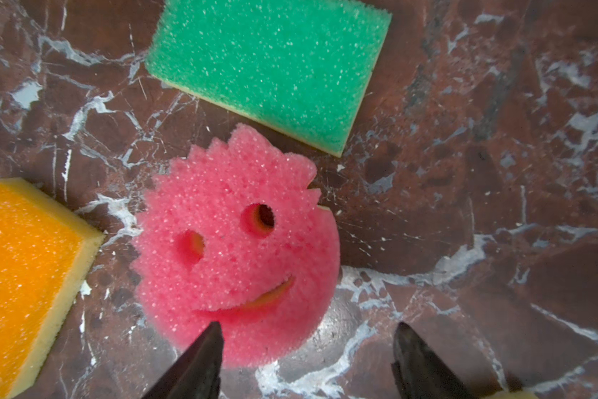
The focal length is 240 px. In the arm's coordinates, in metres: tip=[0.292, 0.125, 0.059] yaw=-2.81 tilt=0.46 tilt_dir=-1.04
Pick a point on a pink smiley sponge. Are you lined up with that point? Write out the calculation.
Pink smiley sponge: at (238, 246)
Spot straight below the gripper: (311, 310)
Offset right in the picture: about -0.035 m
Offset up in the picture: about 0.027 m
Picture right, in the arm's axes = (cos(yaw), sin(yaw)) = (cos(-2.81), sin(-2.81)) = (-0.946, -0.326)
Picture up, in the arm's axes = (-sin(yaw), cos(yaw)) = (0.326, -0.946)
Move = offset right * picture right + offset up * picture up = -0.035 * (-0.946, -0.326) + 0.027 * (0.326, -0.946) = (0.042, -0.014) m
Target = tip + move = (0.292, 0.125) + (0.042, -0.014) = (0.334, 0.111) m
Length of the move = sqrt(0.042^2 + (-0.014)^2) = 0.044 m
Lined up (within 0.02 m)? 0.044 >= 0.02, so no
